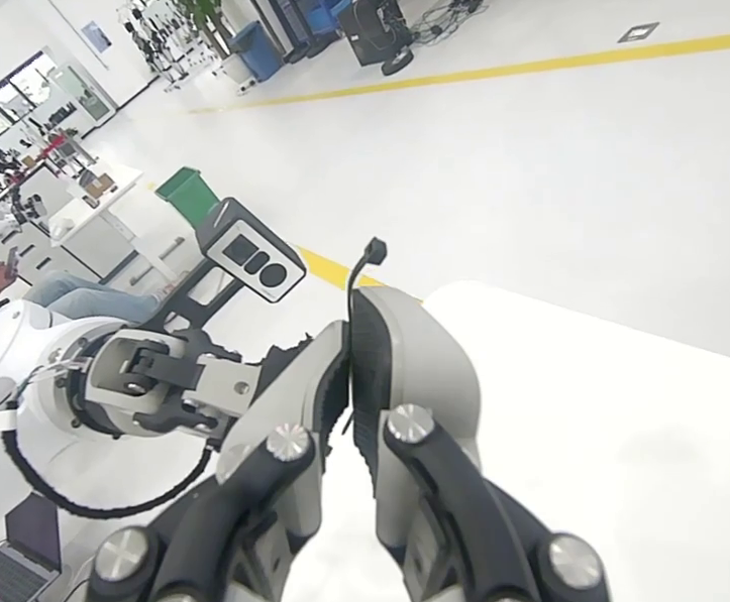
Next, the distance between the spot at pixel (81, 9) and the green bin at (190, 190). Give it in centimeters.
That's roughly 457.3 cm.
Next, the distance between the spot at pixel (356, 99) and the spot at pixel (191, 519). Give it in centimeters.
That's roughly 363.3 cm.
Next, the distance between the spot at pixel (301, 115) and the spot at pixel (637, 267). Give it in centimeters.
That's roughly 312.5 cm.
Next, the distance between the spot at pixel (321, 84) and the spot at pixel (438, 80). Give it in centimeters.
That's roughly 150.3 cm.
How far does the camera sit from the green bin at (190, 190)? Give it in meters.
I'd estimate 2.422 m.
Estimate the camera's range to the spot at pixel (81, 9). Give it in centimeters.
Estimated at 520.6 cm.
